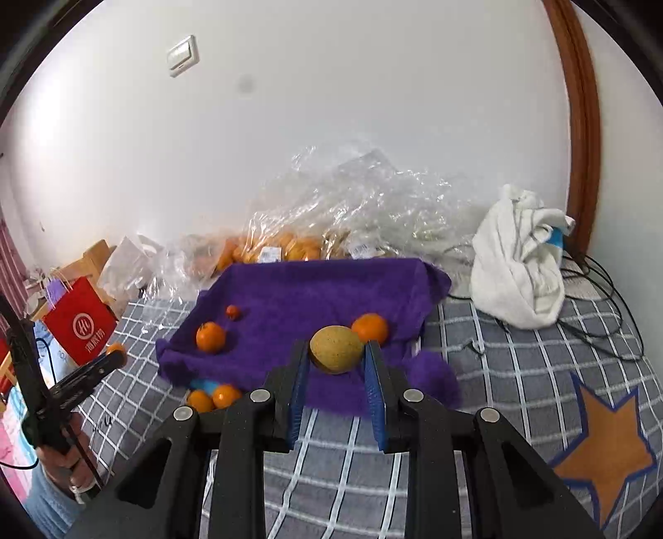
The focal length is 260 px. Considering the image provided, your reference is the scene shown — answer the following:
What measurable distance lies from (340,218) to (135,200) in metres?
0.644

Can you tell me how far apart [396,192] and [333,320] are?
0.762 ft

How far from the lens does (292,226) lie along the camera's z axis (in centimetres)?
47.4

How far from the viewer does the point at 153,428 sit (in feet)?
0.715

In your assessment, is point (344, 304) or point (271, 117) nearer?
point (344, 304)

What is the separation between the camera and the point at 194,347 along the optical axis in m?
0.318

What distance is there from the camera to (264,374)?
0.767ft

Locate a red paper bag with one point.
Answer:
(81, 326)

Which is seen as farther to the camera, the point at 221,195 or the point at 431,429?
the point at 221,195

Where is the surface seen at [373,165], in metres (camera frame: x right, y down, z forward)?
(0.065, -0.207, 0.418)

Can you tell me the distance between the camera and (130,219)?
614 millimetres

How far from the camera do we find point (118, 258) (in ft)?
1.626

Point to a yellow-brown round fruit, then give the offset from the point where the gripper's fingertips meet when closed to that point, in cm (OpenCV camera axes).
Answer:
(337, 349), offset (-0.1, -0.8, -2.3)

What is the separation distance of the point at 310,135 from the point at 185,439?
1.582 feet

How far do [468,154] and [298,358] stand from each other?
1.505 ft

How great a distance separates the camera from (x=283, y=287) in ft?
1.303

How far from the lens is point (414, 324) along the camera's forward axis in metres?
0.260

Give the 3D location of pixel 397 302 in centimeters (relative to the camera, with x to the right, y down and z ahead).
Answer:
(7.8, 2.6, 32.1)

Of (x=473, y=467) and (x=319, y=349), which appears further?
(x=319, y=349)
